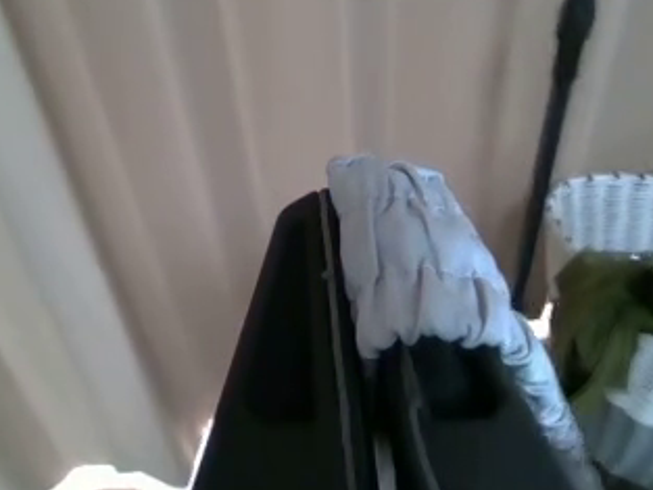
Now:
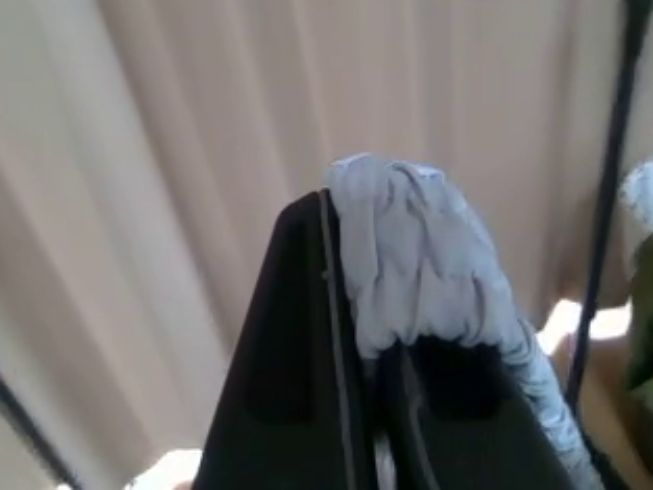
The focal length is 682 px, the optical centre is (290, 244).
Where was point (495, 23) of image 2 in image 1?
[429, 37]
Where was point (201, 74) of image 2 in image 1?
[118, 77]
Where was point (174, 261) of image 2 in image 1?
[86, 277]
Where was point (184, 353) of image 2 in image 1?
[97, 368]
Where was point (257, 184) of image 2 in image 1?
[178, 194]
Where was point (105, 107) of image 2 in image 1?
[8, 114]
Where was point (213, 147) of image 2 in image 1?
[131, 154]
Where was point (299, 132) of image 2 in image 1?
[224, 141]
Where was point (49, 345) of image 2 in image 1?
out of view
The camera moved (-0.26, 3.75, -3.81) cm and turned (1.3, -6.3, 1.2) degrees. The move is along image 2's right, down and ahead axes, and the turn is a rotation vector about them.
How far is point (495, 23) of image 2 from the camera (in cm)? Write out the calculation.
Match in image 1: (429, 37)
Lens distortion: small
Without the rotation = (429, 37) rotated by (-1.3, 6.3, -1.2) degrees = (504, 44)
Shift in y = 44 - 23 = 21 px
Pixels from centre = 44 - 244 = -200 px
Depth = (focal length * move down - pixels from centre * move ahead) / shift = (682 * 3.75 - (-200) * (-3.81)) / 21 = (2557.5 - 762) / 21 = 1795.5 / 21 = 85.5 cm
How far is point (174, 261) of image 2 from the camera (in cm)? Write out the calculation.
Match in image 1: (86, 277)
Lens distortion: small
Without the rotation = (86, 277) rotated by (-1.3, 6.3, -1.2) degrees = (166, 295)
Shift in y = 295 - 261 = 34 px
Pixels from centre = 295 - 244 = 51 px
Depth = (focal length * move down - pixels from centre * move ahead) / shift = (682 * 3.75 - 51 * (-3.81)) / 34 = (2557.5 - (-194.31)) / 34 = 2751.81 / 34 = 80.9 cm
